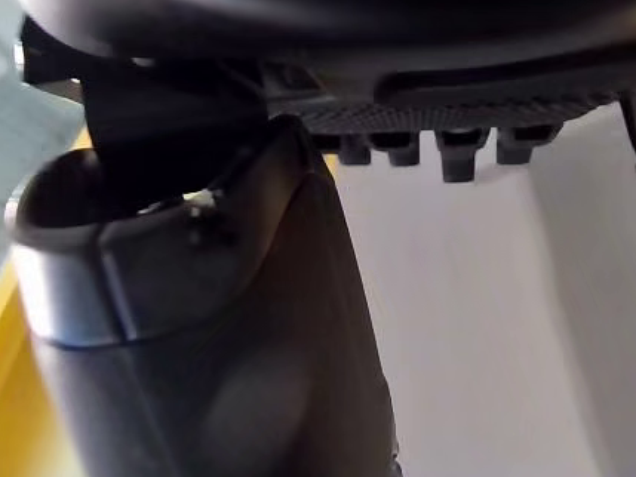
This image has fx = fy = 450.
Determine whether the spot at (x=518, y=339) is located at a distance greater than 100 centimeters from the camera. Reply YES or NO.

NO.

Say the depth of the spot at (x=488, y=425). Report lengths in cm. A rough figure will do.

52 centimeters.

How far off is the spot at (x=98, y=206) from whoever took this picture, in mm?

66 millimeters.

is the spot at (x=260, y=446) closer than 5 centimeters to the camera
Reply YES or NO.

NO.

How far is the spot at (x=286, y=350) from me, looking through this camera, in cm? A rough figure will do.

6 centimeters.

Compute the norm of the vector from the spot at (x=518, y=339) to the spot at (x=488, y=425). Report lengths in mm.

106 millimeters.

